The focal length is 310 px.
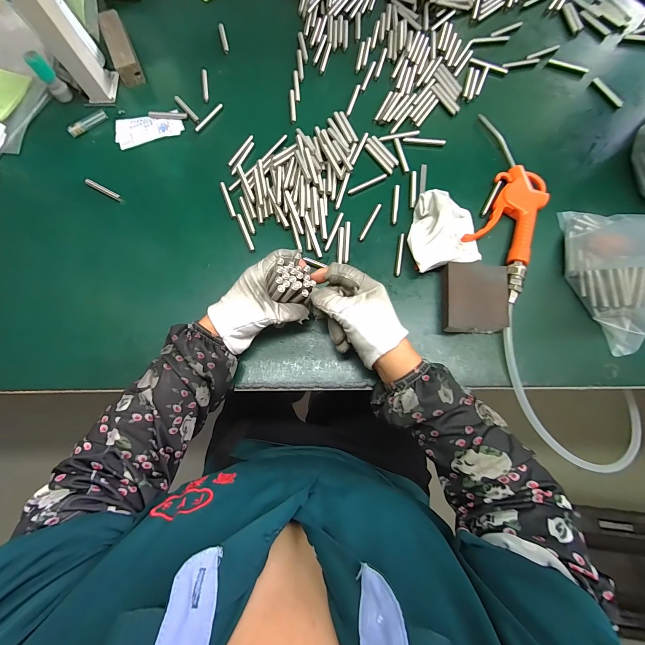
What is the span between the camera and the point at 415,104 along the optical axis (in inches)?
18.34

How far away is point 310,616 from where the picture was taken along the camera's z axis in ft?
0.559

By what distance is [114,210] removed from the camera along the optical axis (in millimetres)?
437

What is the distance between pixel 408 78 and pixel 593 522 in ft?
4.286

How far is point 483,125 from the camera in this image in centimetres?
45.8

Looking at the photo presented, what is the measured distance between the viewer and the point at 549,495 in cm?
26.0

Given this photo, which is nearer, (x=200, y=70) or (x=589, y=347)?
(x=589, y=347)

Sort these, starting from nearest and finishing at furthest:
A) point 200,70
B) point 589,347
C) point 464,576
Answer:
point 464,576, point 589,347, point 200,70

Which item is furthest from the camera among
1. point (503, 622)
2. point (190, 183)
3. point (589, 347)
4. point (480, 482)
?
point (190, 183)

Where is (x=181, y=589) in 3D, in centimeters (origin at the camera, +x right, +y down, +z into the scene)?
(-7.1, 13.3, 15.7)

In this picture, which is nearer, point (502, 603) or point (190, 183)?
point (502, 603)

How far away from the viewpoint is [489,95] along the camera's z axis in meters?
0.472

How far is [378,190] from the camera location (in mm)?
429

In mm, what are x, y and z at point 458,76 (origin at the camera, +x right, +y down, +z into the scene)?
(208, -377, 481)

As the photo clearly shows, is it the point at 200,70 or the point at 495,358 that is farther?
the point at 200,70

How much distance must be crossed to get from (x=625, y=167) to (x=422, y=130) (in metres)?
0.285

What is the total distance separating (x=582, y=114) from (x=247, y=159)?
0.501 m

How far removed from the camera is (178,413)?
0.316 metres

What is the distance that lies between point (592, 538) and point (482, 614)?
1243mm

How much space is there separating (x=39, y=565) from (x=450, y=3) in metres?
0.846

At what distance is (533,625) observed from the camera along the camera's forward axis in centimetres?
17.6

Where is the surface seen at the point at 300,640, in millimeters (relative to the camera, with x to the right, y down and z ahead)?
(-11, 161, 159)

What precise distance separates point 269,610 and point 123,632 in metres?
0.069
